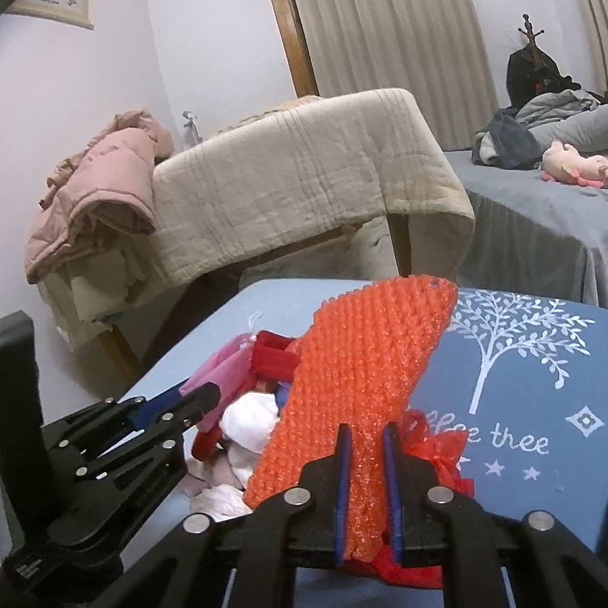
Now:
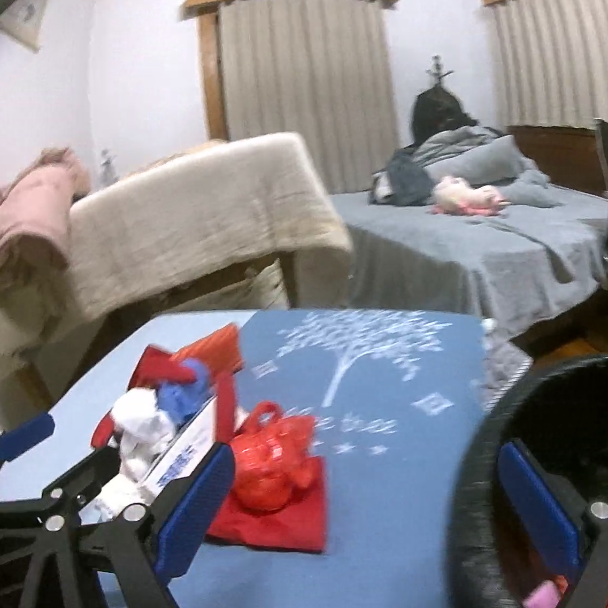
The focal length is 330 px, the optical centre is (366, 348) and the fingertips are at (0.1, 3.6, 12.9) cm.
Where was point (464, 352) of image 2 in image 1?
out of view
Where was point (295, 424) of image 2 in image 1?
[447, 442]
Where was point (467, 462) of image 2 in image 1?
out of view
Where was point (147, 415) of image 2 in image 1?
[265, 429]
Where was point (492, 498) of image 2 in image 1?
out of view
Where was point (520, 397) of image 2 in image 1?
out of view
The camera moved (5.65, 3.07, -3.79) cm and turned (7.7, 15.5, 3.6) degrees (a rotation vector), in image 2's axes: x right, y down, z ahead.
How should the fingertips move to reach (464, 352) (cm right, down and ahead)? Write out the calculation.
Same point in image 1: out of view, so can't triangulate
Depth by eye ≈ 34.4 cm
Right of the camera ≈ 10.5 cm
Down from the camera ≈ 0.4 cm
From the fingertips = (right, down, depth) − fingertips = (10.5, 0.4, 34.4) − (0.1, 3.6, 12.9) = (10.4, -3.2, 21.5) cm
Between the fingers? no
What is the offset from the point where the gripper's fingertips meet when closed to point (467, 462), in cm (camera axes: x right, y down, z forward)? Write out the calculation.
Same point in image 1: out of view, so can't triangulate
Depth by eye ≈ 21.0 cm
Right of the camera ≈ 6.9 cm
Down from the camera ≈ 7.9 cm
From the fingertips = (right, down, depth) − fingertips = (6.9, 7.9, 21.0) − (0.1, 3.6, 12.9) = (6.8, 4.3, 8.1) cm
Between the fingers? no
